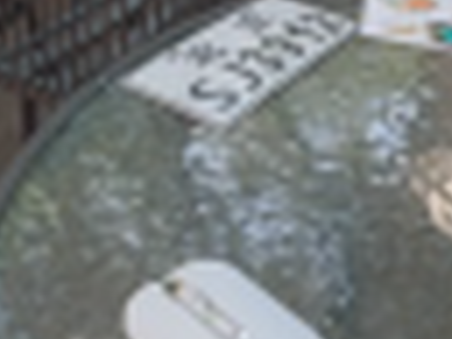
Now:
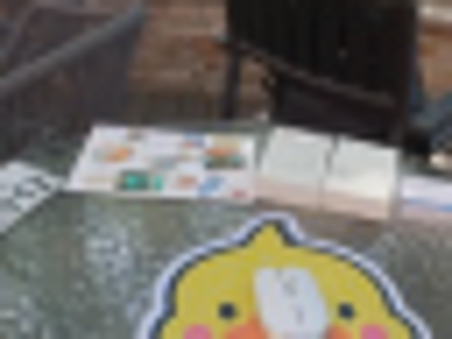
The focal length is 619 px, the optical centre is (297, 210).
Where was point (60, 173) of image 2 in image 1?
[346, 14]
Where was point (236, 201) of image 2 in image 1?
out of view
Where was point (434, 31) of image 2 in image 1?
out of view
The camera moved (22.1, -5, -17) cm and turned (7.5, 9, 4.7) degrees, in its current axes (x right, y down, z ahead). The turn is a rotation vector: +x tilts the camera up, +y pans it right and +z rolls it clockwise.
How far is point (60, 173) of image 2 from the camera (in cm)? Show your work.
Match in image 1: (346, 14)
Lens distortion: too large to triangulate
Depth by eye ≈ 67.0 cm
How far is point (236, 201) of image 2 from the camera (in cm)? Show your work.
Match in image 1: out of view, so can't triangulate
Depth by eye ≈ 66.8 cm
